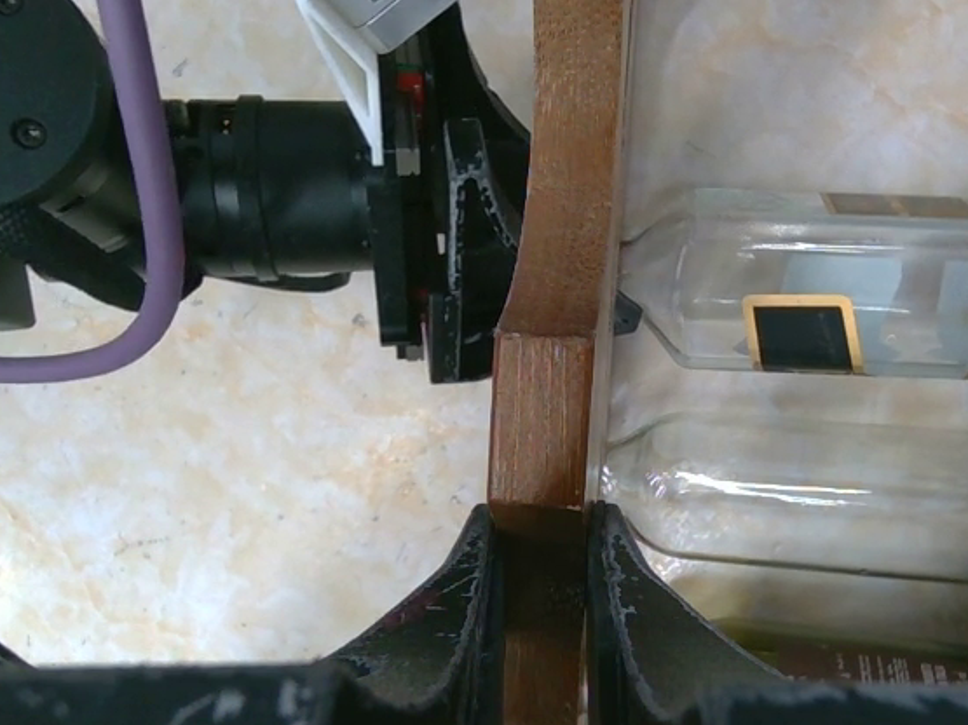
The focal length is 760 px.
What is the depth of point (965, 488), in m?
0.344
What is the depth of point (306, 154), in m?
0.233
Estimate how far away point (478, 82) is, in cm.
26.5
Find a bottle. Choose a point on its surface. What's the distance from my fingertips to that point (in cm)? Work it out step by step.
Where the fingertips would meet: pixel (554, 520), depth ≈ 14.9 cm
Bottle: pixel (874, 284), depth ≈ 28.0 cm
Ahead = object depth − fingertip depth = 28.0 − 14.9 = 13.1 cm
Right of the fingertips ≈ 11.6 cm
Down from the fingertips ≈ -6.9 cm
Straight-line distance = √(ahead² + right² + down²) = √(13.1² + 11.6² + (-6.9)²) = 18.8 cm
